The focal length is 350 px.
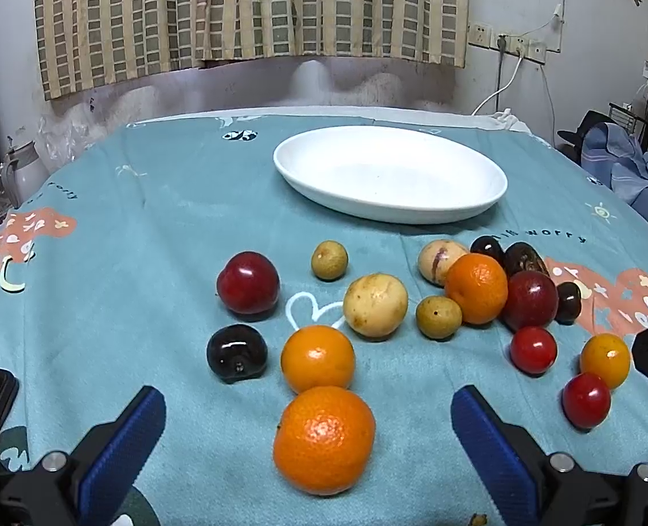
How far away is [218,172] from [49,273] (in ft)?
0.76

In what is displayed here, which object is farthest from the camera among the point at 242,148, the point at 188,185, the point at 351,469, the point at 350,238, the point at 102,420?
the point at 242,148

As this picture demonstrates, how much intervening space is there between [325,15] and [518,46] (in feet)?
2.37

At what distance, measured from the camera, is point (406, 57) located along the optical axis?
0.89 meters

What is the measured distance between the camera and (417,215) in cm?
28.0

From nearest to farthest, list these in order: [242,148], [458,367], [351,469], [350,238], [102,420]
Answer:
[351,469] < [102,420] < [458,367] < [350,238] < [242,148]

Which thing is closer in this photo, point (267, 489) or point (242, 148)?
point (267, 489)

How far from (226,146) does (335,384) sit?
417 mm

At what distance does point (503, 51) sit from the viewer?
3.257 ft

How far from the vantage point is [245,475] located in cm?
13.5

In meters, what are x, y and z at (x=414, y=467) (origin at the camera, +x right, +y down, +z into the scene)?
(0.042, 0.091, 0.136)

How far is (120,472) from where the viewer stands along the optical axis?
0.07m

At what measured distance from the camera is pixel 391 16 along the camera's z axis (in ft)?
2.80

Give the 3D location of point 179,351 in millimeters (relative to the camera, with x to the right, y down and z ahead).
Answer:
(-86, 52, 191)

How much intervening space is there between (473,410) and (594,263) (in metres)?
0.28

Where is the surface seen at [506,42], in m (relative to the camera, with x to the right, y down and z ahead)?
(0.670, -0.814, 0.971)

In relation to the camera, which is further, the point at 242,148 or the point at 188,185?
the point at 242,148

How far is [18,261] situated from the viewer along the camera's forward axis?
0.24 m

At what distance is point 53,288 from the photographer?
0.21m

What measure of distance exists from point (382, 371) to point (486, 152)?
17.50 inches

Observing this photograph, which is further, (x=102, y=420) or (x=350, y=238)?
(x=350, y=238)

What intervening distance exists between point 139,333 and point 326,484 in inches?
5.97

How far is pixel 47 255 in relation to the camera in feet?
0.79
